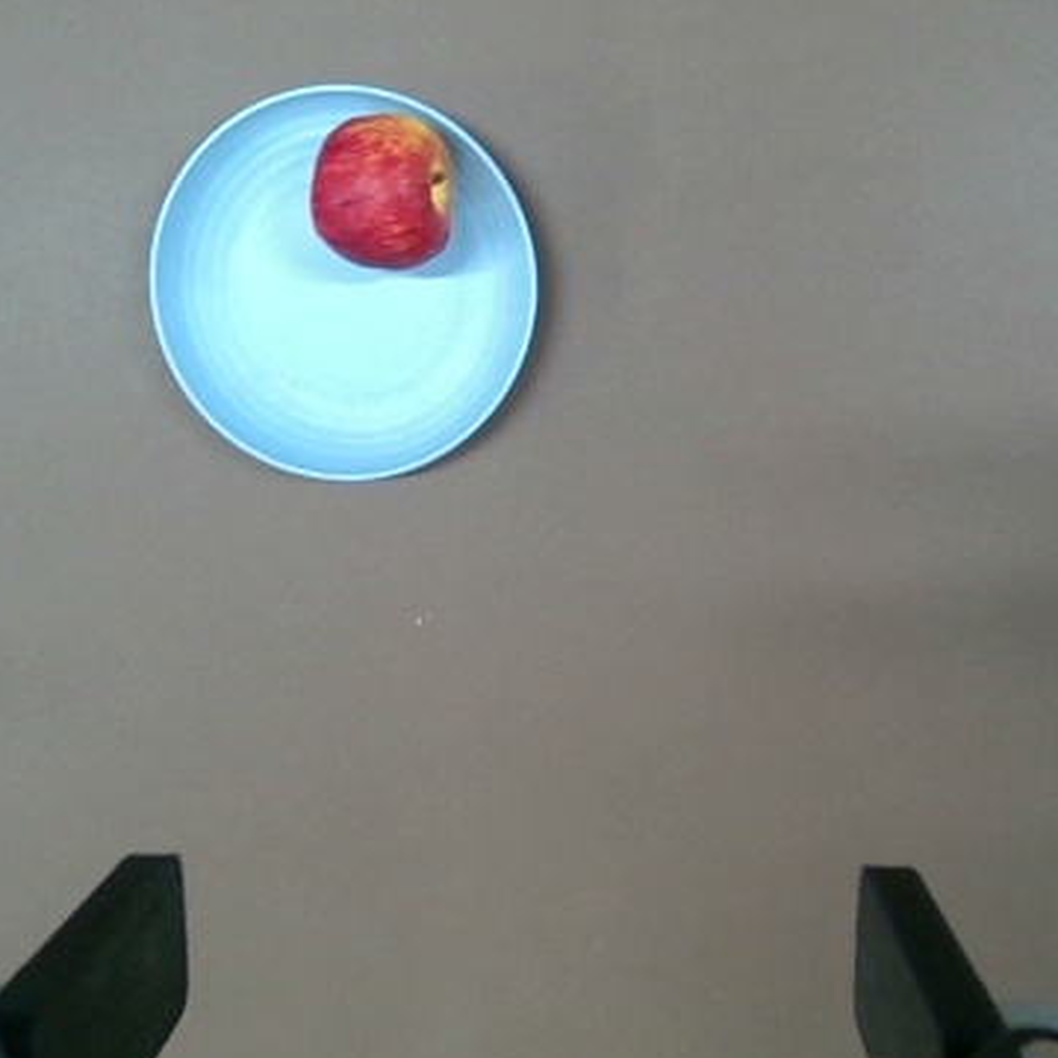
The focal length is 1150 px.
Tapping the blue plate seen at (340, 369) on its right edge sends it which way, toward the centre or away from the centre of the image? away from the centre
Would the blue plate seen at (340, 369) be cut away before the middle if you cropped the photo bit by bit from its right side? no
